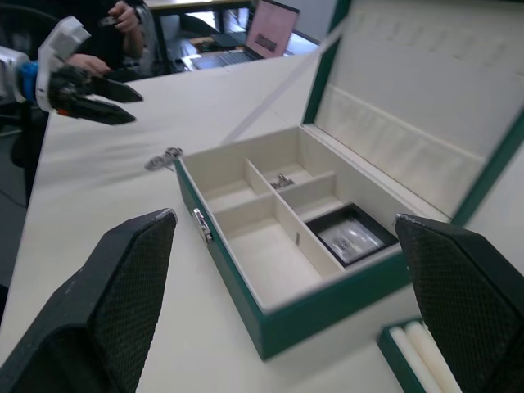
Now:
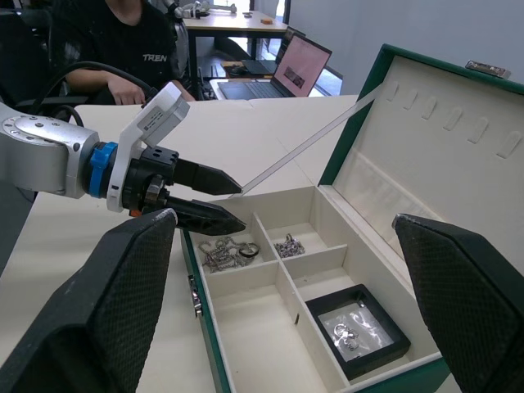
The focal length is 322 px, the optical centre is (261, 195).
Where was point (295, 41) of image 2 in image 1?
[261, 6]
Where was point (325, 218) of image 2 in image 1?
[312, 153]
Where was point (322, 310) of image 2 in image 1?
[319, 229]
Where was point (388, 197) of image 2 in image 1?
[366, 121]
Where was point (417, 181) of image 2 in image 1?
[389, 99]
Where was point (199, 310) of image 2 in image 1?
[210, 236]
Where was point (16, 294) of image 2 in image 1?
[38, 257]
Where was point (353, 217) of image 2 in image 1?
[337, 147]
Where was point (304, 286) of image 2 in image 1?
[300, 214]
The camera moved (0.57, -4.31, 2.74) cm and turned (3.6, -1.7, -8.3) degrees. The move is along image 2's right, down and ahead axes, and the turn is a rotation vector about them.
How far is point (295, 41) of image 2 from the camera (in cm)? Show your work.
Match in image 1: (261, 6)
Lens distortion: small
Corrected for the turn = (261, 6) rotated by (-3.6, 1.7, 8.3) degrees = (295, 34)
Shift in y = 34 - 41 = -7 px, too small to triangulate
Depth by eye ≈ 122.5 cm
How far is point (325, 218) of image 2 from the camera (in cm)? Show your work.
Match in image 1: (312, 153)
Lens distortion: small
Corrected for the turn = (312, 153) rotated by (-3.6, 1.7, 8.3) degrees = (326, 182)
Shift in y = 182 - 218 = -36 px
Pixels from centre = 182 - 195 = -13 px
Depth = (focal length × move down - pixels from centre × move ahead) / shift = (322 × (-4.31) - (-13) × 2.74) / (-36) = (-1387.82 - (-35.62)) / (-36) = -1352.2 / (-36) = 37.6 cm
